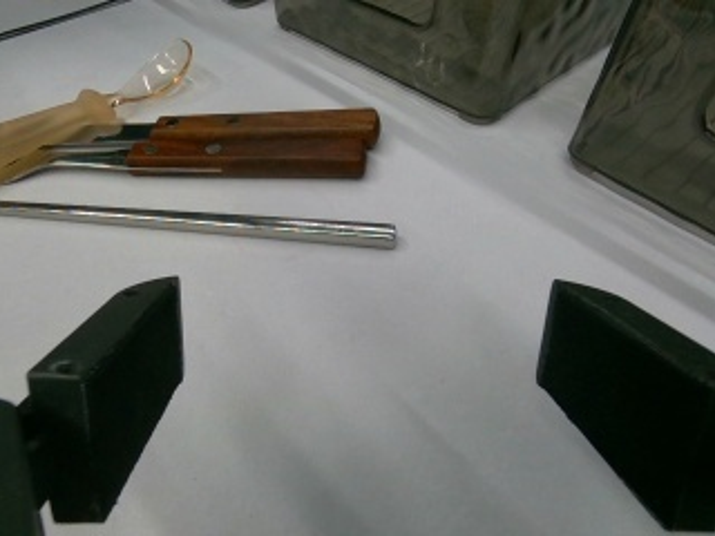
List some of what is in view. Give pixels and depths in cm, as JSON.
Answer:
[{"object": "translucent plastic spoon", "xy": [63, 110], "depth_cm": 20.5}]

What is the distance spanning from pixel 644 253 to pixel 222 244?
14.4 cm

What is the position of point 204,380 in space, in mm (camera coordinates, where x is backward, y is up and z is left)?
(-139, -33, 45)

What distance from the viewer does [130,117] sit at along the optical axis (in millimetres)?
222

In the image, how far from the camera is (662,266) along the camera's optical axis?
166mm

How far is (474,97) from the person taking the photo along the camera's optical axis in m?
0.208

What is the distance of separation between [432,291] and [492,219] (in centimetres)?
4.0

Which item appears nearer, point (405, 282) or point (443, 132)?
point (405, 282)

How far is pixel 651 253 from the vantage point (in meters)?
0.170

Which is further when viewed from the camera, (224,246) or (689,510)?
(224,246)

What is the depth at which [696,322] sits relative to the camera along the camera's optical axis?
153 millimetres

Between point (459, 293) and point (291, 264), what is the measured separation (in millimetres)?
56

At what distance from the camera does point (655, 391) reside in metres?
0.069

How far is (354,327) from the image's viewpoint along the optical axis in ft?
0.496

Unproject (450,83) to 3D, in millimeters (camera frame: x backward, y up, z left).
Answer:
(-212, 79, -39)

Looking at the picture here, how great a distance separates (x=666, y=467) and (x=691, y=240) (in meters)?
0.134

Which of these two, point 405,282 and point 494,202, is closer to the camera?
point 405,282

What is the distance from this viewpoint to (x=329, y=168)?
188 millimetres
